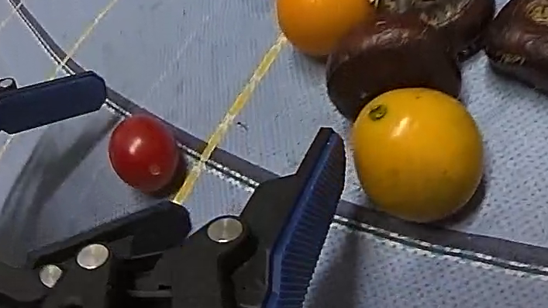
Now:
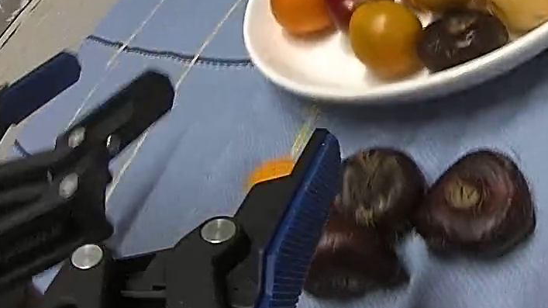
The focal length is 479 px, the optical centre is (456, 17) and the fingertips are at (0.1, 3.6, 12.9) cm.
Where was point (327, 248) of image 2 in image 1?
[391, 41]
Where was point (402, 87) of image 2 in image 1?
out of view
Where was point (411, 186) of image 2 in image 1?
[481, 3]
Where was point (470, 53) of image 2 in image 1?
out of view
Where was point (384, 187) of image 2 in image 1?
out of view
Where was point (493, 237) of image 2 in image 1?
out of view
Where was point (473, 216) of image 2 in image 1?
out of view
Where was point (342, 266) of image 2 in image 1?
[399, 68]
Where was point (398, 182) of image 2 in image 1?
out of view
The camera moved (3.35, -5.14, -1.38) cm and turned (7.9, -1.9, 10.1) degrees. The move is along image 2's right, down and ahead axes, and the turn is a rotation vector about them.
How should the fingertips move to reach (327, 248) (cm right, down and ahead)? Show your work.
Match in image 1: (391, 41)
Lens distortion: too large to triangulate
Estimated depth ~ 14.8 cm
Right of the camera ~ -4.5 cm
Down from the camera ~ 8.0 cm
From the fingertips = (right, down, depth) - fingertips = (-4.5, 8.0, 14.8) - (0.1, 3.6, 12.9) = (-4.6, 4.4, 1.9) cm
Between the fingers? no
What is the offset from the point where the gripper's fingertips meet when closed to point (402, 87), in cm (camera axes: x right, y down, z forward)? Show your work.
Match in image 1: out of view, so can't triangulate
Estimated depth ~ 19.5 cm
Right of the camera = (x - centre x) * depth / focal length = (402 - 456) * 19.5 / 479 = -2.2 cm
Down from the camera = (y - centre y) * depth / focal length = (87 - 17) * 19.5 / 479 = 2.8 cm
From the fingertips = (right, down, depth) - fingertips = (-2.2, 2.8, 19.5) - (0.1, 3.6, 12.9) = (-2.3, -0.8, 6.6) cm
Between the fingers? no
